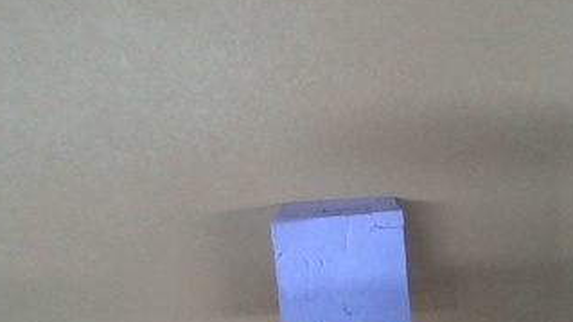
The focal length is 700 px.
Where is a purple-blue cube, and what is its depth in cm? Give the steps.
Position in the image: (338, 249)
Endpoints: (276, 273), (405, 263)
Apparent size = √((405 - 276)² + (273 - 263)²) = 129 px
True size ≈ 6.1 cm
Depth = focal length × true size / apparent size = 700 × 6.1 / 129 = 33.1 cm
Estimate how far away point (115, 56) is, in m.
0.37
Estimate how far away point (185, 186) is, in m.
0.38
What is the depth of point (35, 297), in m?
0.40
